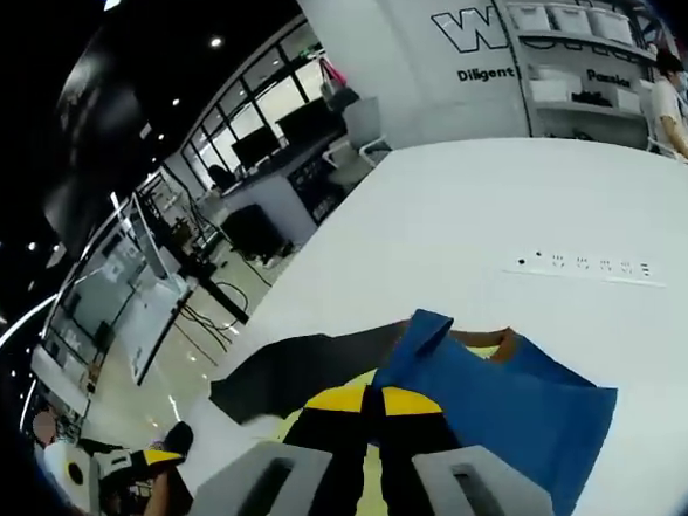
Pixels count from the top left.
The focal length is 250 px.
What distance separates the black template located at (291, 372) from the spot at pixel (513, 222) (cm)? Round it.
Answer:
44 centimetres.
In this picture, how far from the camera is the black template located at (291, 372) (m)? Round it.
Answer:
0.33 metres.
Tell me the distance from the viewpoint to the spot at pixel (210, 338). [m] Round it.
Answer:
1.99 metres.
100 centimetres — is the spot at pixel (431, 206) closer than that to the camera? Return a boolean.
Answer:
True
